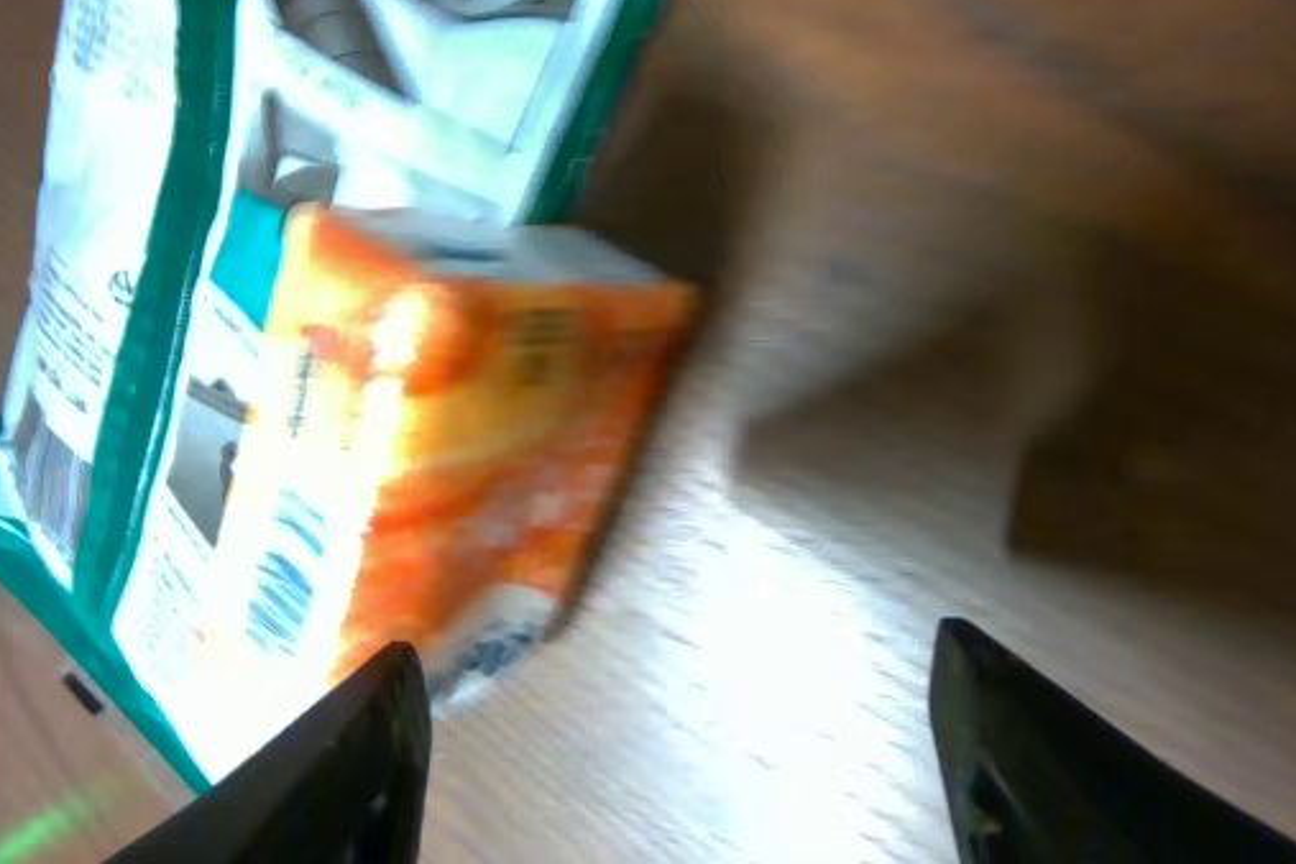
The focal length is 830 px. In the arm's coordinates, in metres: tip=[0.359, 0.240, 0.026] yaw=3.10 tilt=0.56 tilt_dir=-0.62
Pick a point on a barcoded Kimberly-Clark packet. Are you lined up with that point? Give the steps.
Barcoded Kimberly-Clark packet: at (341, 75)
Going straight down, the gripper lands at: (771, 601)
Gap right in the picture ~ -0.063 m
Gap up in the picture ~ 0.079 m
Picture right, in the arm's axes = (cos(yaw), sin(yaw)) = (cos(3.10), sin(3.10)) = (-0.999, 0.042)
Picture up, in the arm's axes = (-sin(yaw), cos(yaw)) = (-0.042, -0.999)
Move = gap right * picture right + gap up * picture up = -0.063 * (-0.999, 0.042) + 0.079 * (-0.042, -0.999) = (0.060, -0.082) m
Target = tip + move = (0.359, 0.240) + (0.060, -0.082) = (0.419, 0.158) m
Length of the move = sqrt(0.060**2 + (-0.082)**2) = 0.102 m
Lined up (within 0.02 m)? 0.102 >= 0.02, so no
